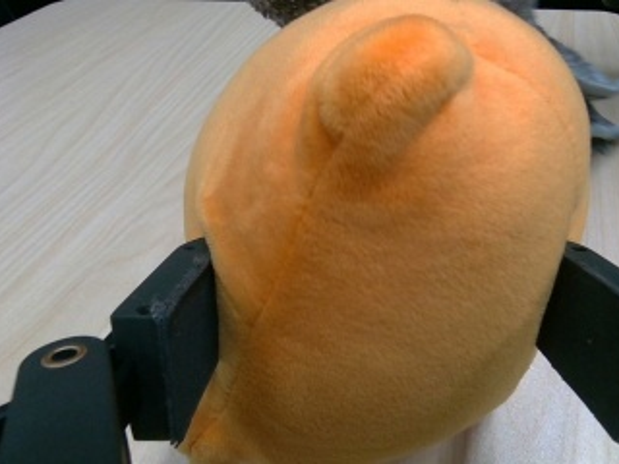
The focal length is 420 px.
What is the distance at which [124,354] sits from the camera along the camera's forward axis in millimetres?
67

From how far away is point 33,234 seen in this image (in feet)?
0.733

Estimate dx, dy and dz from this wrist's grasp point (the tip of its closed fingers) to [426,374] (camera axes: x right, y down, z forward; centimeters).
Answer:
(0.2, 1.7, -4.2)

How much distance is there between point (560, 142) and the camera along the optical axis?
6.7cm

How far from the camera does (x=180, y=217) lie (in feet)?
0.711

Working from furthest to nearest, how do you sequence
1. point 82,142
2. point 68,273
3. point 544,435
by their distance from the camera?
point 82,142 → point 68,273 → point 544,435

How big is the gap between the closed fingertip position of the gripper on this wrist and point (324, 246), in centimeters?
4.7

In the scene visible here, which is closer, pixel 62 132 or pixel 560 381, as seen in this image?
pixel 560 381

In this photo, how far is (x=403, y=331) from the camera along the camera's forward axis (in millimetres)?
69

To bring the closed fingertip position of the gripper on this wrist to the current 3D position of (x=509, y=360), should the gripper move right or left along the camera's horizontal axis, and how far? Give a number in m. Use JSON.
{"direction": "right", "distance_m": 0.019}

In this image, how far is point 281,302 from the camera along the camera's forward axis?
0.074 metres

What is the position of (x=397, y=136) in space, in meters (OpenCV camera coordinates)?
(0.013, -0.014, 0.062)

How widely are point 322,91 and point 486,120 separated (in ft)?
0.085

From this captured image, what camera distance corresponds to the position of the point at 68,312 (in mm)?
185

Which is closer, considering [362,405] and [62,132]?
[362,405]

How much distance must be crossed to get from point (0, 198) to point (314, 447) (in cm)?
25.2

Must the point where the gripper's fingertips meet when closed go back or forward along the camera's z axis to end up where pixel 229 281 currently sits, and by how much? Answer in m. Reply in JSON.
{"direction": "back", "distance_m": 0.033}

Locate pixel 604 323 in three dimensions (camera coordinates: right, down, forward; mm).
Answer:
(51, 16, 68)

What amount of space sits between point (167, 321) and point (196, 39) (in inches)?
14.57

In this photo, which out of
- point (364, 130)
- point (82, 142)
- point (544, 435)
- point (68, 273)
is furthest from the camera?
point (82, 142)

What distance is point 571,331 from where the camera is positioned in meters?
0.076

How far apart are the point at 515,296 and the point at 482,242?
0.013 m

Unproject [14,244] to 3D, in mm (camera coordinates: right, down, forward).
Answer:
(-147, 6, 220)

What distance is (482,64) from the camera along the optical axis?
6.6cm

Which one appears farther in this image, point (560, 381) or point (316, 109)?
point (560, 381)
